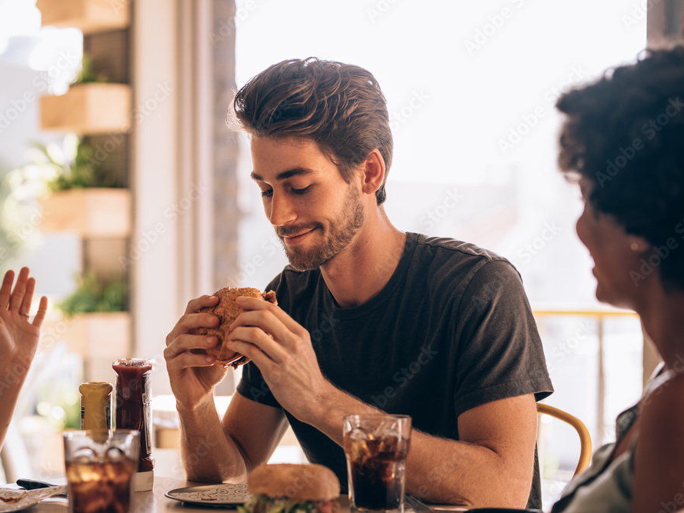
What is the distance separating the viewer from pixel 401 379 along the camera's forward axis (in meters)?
1.56

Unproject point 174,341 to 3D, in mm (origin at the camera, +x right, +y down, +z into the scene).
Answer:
(-331, 167, 1377)

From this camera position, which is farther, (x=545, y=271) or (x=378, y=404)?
(x=545, y=271)

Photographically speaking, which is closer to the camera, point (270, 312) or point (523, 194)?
point (270, 312)

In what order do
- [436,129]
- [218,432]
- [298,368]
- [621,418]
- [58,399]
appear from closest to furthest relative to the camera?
1. [621,418]
2. [298,368]
3. [218,432]
4. [436,129]
5. [58,399]

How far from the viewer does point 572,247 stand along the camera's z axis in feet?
11.1

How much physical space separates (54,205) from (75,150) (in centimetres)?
32

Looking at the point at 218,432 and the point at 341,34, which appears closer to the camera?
the point at 218,432

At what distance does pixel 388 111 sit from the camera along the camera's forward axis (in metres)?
1.78

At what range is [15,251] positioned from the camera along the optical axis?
4.83 meters

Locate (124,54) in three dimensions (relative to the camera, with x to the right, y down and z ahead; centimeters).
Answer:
(-118, -109, 377)

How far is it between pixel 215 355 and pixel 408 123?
7.16ft

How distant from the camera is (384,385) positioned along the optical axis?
1583 millimetres

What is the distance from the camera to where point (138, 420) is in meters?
1.22

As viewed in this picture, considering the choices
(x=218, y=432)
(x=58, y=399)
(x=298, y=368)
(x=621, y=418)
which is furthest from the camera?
(x=58, y=399)

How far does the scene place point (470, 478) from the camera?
48.2 inches

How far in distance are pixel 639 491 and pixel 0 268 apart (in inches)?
187

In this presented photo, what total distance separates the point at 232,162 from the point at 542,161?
1.64m

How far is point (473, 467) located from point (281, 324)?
1.38 ft

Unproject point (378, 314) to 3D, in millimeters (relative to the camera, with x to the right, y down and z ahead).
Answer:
(86, 136, 1628)

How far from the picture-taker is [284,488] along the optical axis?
0.92 meters

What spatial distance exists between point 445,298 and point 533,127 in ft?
6.01

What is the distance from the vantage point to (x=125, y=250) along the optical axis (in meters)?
3.76
